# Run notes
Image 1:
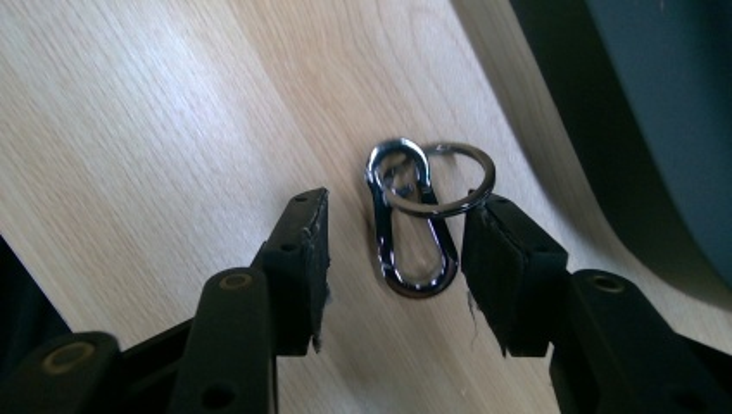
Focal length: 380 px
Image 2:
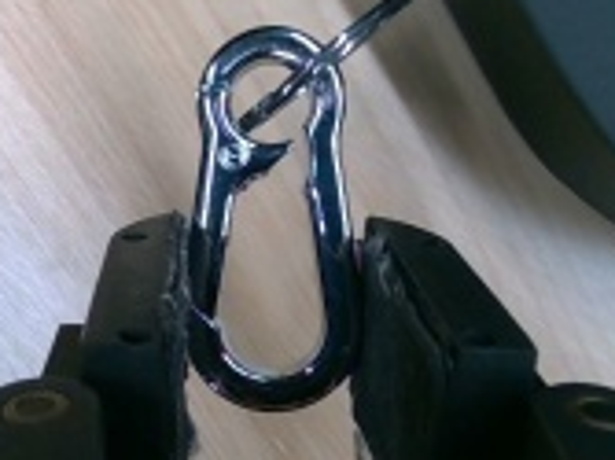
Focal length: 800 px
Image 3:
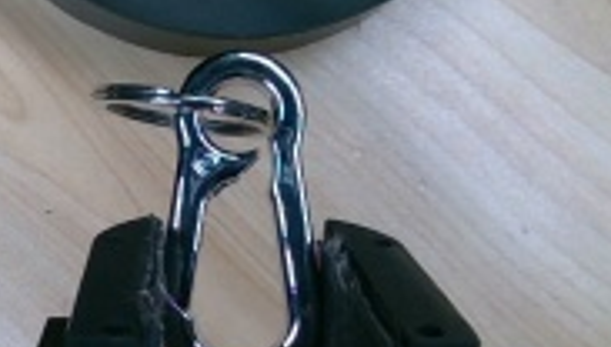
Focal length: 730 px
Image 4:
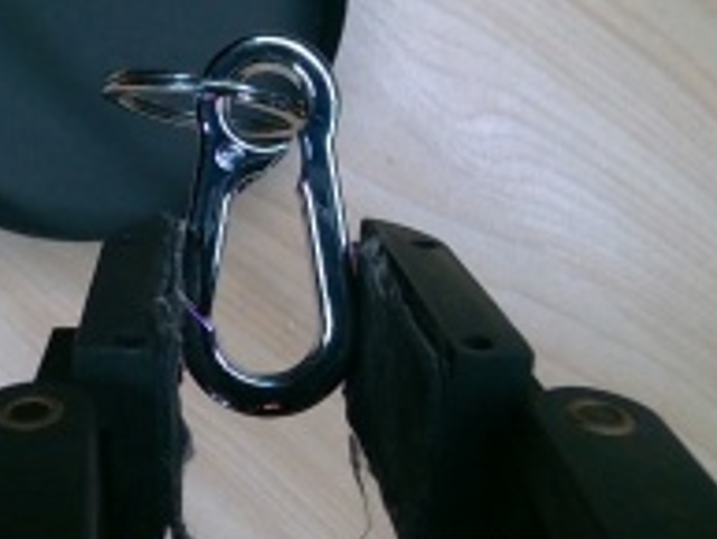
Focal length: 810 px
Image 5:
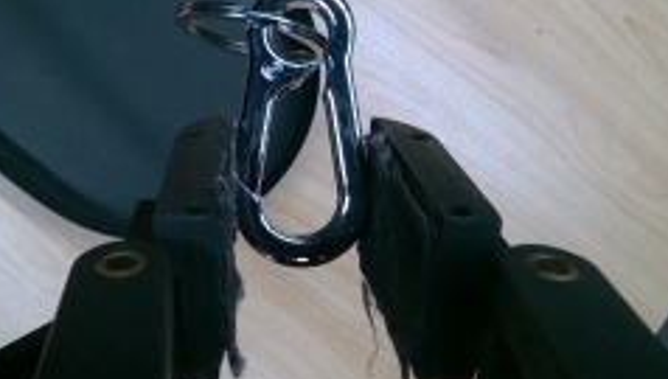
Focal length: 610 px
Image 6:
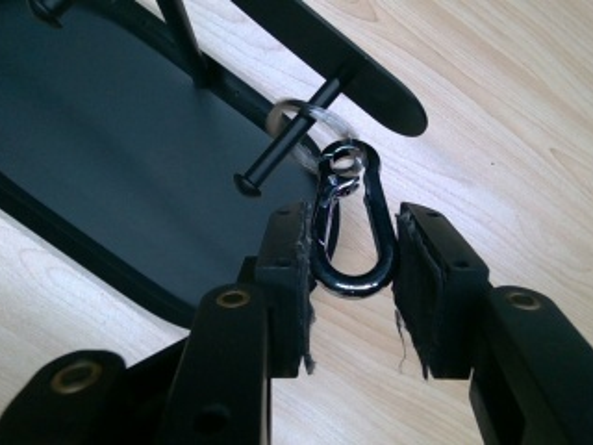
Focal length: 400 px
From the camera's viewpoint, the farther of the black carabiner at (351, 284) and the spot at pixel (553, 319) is the black carabiner at (351, 284).
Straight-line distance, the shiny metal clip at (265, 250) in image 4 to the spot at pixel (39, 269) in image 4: 7.3 centimeters.
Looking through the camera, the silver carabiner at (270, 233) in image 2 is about 14.7 centimeters away.
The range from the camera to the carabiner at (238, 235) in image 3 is 19.9 centimeters.
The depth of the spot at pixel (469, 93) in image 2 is 14.9 centimeters.
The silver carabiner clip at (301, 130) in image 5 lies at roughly 30.6 centimeters from the camera.
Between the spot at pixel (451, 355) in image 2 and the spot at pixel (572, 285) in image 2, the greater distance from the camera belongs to the spot at pixel (572, 285) in image 2.
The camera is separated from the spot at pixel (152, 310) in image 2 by 7.6 centimeters.
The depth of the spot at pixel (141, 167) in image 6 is 29.1 centimeters.
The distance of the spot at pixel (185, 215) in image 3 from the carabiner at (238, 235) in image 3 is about 11.0 centimeters.
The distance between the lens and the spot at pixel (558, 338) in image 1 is 7.0 centimeters.
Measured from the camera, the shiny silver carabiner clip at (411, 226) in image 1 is 11.6 centimeters away.
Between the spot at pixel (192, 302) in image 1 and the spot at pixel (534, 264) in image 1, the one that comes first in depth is the spot at pixel (534, 264) in image 1.
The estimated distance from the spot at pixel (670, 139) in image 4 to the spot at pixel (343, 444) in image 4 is 15.3 centimeters.
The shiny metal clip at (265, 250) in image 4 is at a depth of 26.2 centimeters.
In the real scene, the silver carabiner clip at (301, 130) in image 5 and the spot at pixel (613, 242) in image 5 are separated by 18.9 centimeters, point to point.
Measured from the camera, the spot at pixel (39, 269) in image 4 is 24.1 centimeters away.
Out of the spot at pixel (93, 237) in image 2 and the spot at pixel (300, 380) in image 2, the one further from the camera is the spot at pixel (93, 237) in image 2.
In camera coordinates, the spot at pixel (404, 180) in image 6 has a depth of 30.5 centimeters.
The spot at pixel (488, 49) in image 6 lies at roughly 31.7 centimeters from the camera.
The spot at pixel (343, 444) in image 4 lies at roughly 27.3 centimeters from the camera.
